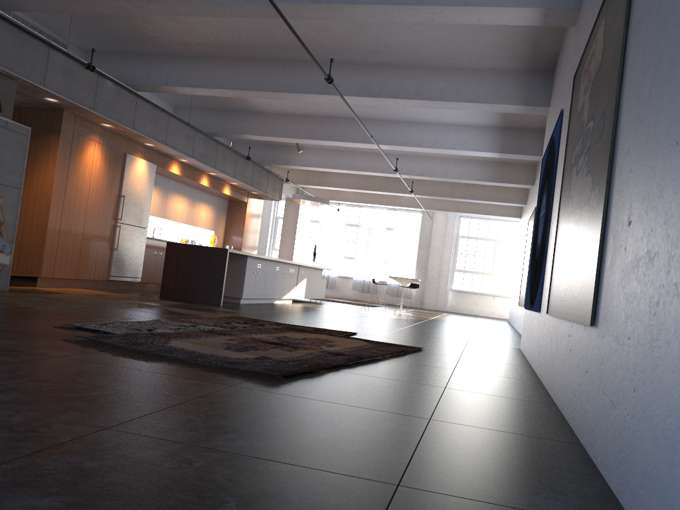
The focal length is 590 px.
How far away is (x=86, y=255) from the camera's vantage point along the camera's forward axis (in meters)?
9.76

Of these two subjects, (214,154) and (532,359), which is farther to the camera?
(214,154)

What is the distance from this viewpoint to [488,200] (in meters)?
17.0

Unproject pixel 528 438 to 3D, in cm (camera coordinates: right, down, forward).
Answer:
(80, 83, 287)

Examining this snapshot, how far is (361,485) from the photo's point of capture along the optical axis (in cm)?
191

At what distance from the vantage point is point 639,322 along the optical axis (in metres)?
2.09

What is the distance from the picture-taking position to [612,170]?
2.95 meters

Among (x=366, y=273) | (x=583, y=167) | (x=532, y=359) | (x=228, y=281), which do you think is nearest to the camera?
(x=583, y=167)

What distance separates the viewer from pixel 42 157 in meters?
8.92

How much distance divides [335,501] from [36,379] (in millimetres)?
1860

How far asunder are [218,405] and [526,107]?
23.4 feet

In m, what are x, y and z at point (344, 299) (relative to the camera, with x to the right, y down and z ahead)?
(-0.77, 1.17, 21.94)

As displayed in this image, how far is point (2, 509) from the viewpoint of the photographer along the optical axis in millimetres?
1427

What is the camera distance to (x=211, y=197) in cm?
1491

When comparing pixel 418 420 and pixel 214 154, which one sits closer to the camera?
pixel 418 420

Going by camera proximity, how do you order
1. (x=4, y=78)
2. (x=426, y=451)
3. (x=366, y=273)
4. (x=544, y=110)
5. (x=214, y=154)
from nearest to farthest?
(x=426, y=451) < (x=4, y=78) < (x=544, y=110) < (x=214, y=154) < (x=366, y=273)

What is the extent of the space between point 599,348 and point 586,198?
1.22 m

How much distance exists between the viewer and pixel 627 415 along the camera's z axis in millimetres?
2097

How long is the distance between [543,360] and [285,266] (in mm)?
8629

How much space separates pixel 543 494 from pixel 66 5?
7.46 metres

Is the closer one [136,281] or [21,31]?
[21,31]

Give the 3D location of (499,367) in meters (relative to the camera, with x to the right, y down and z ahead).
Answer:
(1.32, 0.98, 5.77)

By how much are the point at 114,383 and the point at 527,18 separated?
201 inches
